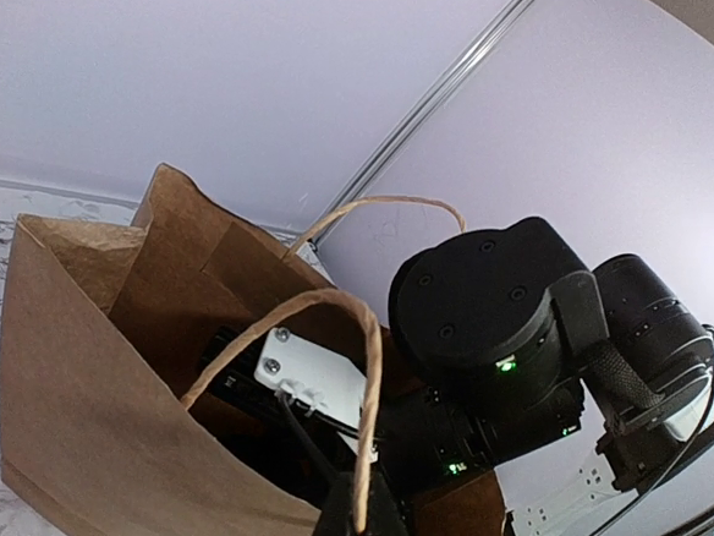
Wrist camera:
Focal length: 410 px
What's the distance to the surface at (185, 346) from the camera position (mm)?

245 mm

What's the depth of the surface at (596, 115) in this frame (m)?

0.666 m

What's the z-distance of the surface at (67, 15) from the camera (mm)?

373 mm

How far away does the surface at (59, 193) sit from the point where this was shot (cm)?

52.4 cm

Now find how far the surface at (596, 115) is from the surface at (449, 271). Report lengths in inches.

28.7 in

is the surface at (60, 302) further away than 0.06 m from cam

yes

